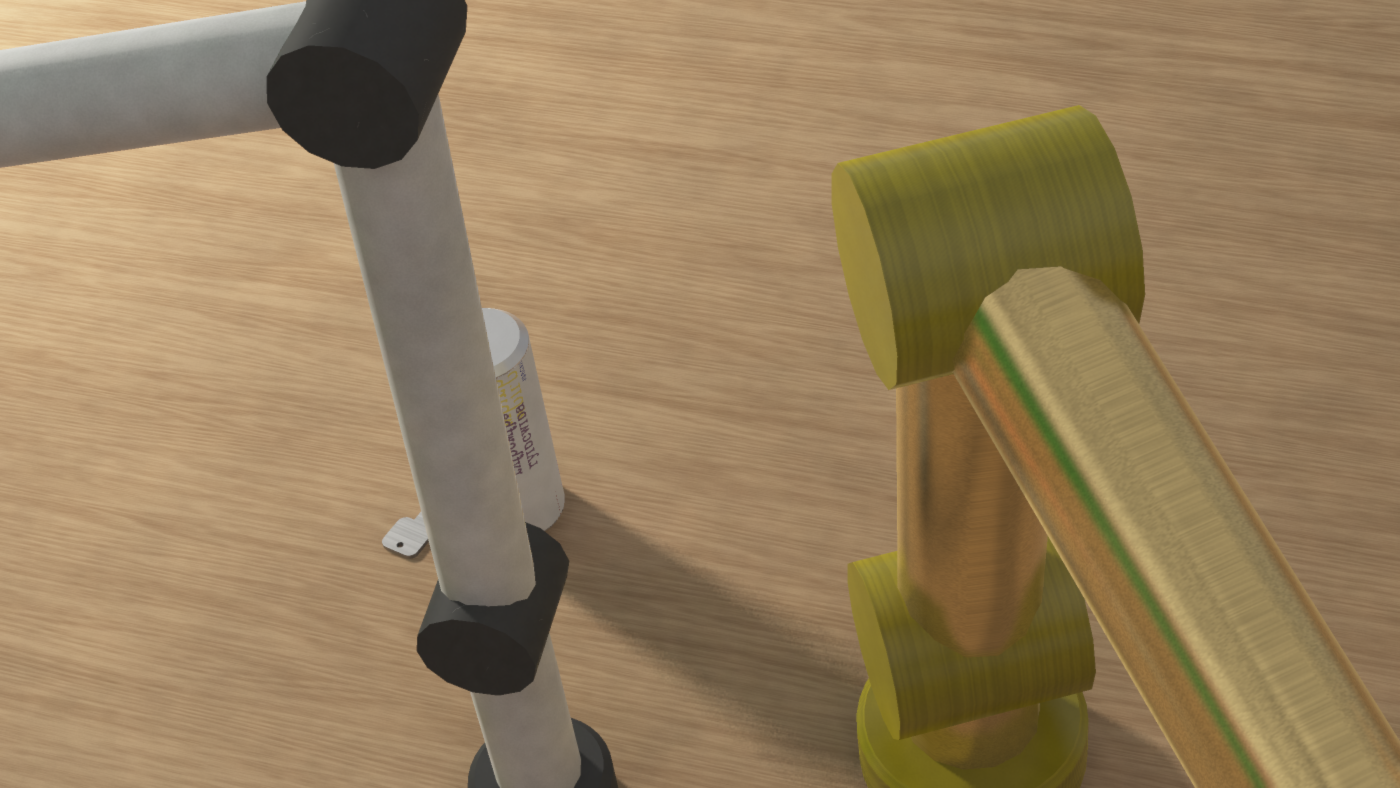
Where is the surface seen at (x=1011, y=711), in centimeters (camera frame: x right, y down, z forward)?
(14.3, 14.6, 106.8)

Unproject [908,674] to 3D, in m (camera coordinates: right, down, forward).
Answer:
(0.092, 0.123, 1.021)

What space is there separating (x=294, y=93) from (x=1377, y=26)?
3.007ft

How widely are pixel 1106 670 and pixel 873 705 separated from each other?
0.420 ft

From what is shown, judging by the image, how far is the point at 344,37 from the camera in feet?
2.50

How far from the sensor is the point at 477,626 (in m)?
0.99

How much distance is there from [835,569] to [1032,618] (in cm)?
21.8

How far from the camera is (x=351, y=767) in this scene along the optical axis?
1173mm

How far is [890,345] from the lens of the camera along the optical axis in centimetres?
82.1

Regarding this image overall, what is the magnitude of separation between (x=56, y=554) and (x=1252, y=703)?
76.6 cm

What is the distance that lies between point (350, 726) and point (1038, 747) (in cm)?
35.2

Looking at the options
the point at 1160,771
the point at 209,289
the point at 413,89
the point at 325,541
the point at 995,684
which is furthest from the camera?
the point at 209,289

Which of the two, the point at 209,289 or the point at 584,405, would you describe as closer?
the point at 584,405

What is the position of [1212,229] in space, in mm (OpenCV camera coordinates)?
(303, -97, 1374)

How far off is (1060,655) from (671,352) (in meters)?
0.39

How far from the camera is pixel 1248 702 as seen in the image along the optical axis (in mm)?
745

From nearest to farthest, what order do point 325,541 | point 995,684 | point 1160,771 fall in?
1. point 995,684
2. point 1160,771
3. point 325,541

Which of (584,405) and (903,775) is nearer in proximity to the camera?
(903,775)

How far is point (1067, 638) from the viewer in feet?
3.37

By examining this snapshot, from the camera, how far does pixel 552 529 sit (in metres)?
1.27

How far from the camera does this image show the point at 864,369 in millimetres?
1325

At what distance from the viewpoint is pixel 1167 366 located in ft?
4.27

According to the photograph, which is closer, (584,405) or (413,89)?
(413,89)
